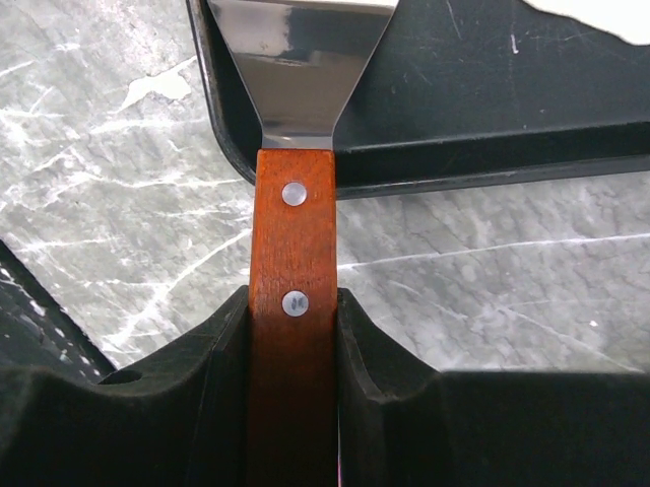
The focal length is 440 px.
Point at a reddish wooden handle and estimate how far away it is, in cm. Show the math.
Position in the image: (294, 253)
Opposite edges: (252, 318), (334, 318)
Size in pixels = 334 - 252 = 82 px
Physical size ≈ 2.2 cm
Depth = focal length × physical size / size in pixels = 440 × 2.2 / 82 = 11.8 cm
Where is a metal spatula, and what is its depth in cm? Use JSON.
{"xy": [303, 43], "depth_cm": 14.1}
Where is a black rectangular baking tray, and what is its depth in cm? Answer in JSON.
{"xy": [506, 95], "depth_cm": 18.6}
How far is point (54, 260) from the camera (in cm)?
23.4
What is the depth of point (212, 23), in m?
0.17
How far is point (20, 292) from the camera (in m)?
0.24
